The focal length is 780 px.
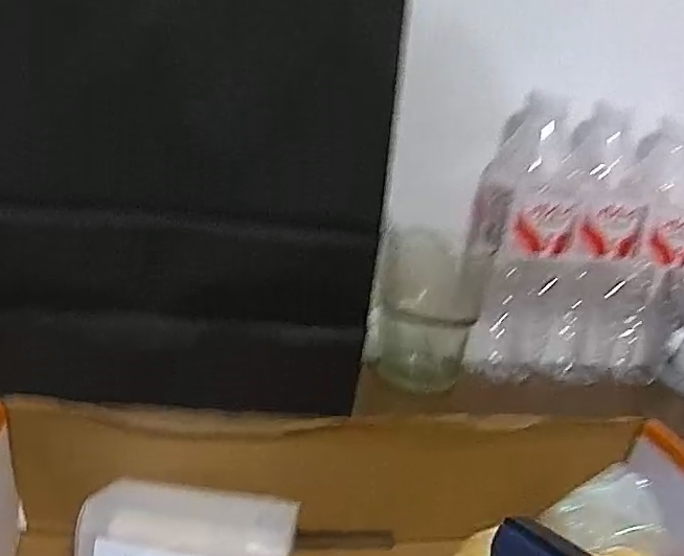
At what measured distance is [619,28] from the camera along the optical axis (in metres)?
0.601

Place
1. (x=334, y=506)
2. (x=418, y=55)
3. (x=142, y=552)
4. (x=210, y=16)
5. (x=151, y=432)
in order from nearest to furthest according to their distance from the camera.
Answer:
(x=142, y=552) → (x=151, y=432) → (x=334, y=506) → (x=210, y=16) → (x=418, y=55)

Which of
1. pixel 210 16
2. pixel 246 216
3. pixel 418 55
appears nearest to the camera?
pixel 210 16

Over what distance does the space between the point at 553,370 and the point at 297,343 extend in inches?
10.10

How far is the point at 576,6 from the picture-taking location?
58.7cm

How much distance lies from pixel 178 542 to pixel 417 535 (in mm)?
148

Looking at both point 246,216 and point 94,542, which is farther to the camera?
point 246,216

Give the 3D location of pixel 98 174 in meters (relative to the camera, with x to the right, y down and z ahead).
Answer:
(-0.140, -0.062, 0.437)

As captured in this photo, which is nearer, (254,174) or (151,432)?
(151,432)

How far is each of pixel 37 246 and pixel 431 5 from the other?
0.336 meters

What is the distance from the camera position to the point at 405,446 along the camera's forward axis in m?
0.368

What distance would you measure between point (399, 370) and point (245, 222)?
18.8cm

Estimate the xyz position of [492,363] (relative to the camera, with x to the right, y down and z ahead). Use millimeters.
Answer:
(121, 67, 618)

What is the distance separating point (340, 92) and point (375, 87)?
0.021 metres

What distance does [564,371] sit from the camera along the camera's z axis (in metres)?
0.644

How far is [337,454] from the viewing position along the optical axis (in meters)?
0.361

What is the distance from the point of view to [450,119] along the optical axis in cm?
59.6

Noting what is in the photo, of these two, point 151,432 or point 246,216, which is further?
point 246,216

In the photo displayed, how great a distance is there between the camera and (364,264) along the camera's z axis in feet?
1.589

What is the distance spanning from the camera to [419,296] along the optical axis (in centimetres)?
58.6

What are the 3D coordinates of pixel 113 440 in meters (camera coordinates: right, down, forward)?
(-0.102, 0.073, 0.334)

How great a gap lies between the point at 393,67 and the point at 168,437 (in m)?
0.250

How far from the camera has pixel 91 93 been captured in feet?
1.390
